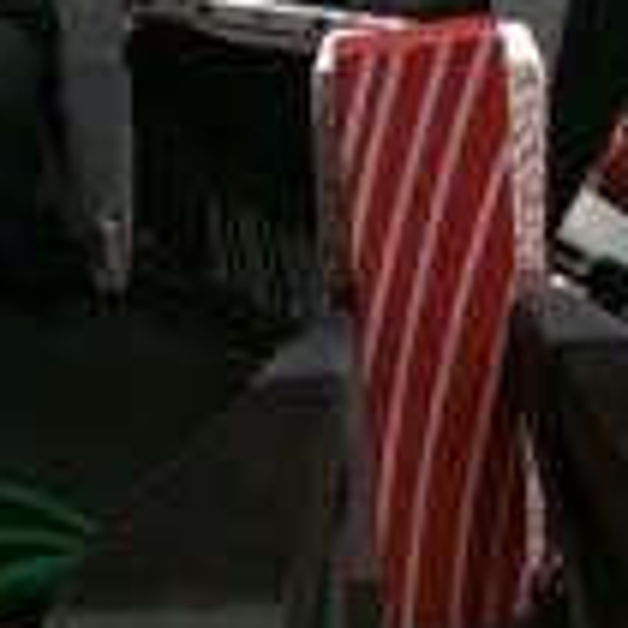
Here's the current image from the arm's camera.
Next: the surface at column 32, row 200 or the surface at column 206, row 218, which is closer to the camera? The surface at column 32, row 200
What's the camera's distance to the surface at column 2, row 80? 50.9 cm
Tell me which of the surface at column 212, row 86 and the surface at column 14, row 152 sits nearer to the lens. The surface at column 14, row 152
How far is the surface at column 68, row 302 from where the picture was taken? 53.1 cm
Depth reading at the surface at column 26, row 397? 46.3 cm
